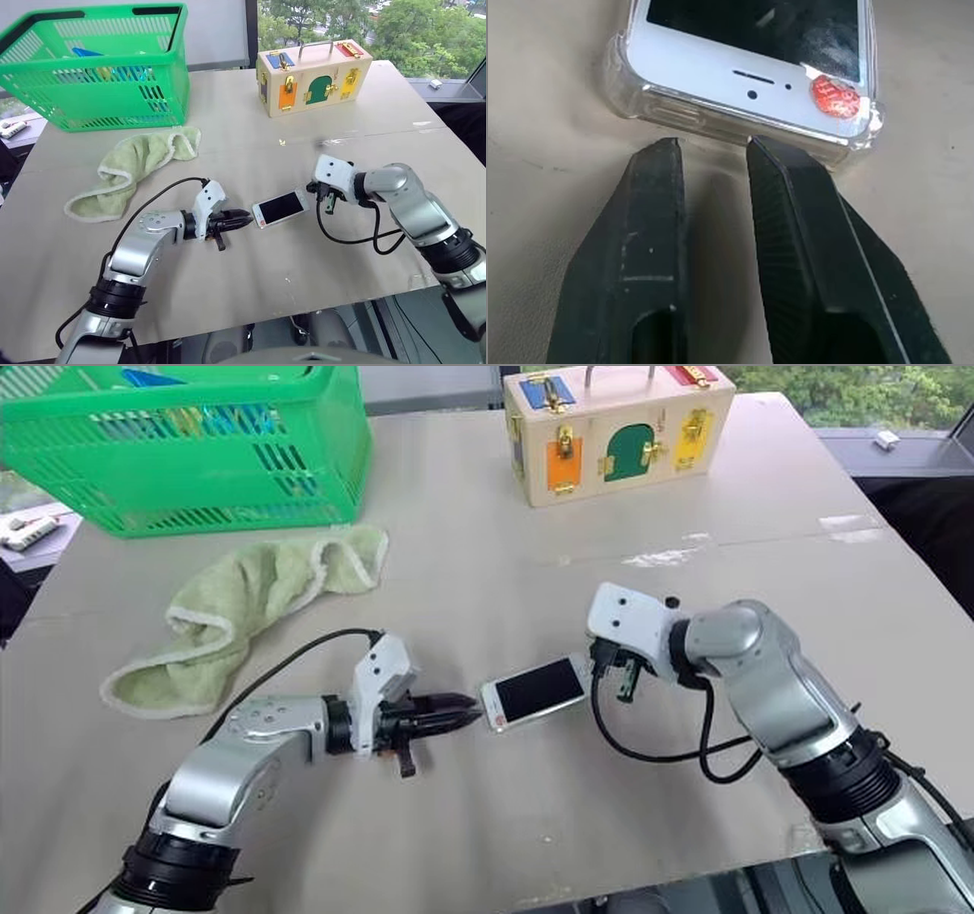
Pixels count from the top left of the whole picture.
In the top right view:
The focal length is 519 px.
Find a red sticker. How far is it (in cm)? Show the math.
Location: (834, 97)
Edges: (810, 87), (857, 110)
Apparent span = sqrt((857 - 810)^2 + (110 - 87)^2) = 52 px
Actual span: about 1.1 cm
Depth = focal length * actual span / apparent span = 519 * 1.1 / 52 = 11.0 cm
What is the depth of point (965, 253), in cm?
10.7
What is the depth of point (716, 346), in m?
0.086
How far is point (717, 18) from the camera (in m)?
0.110
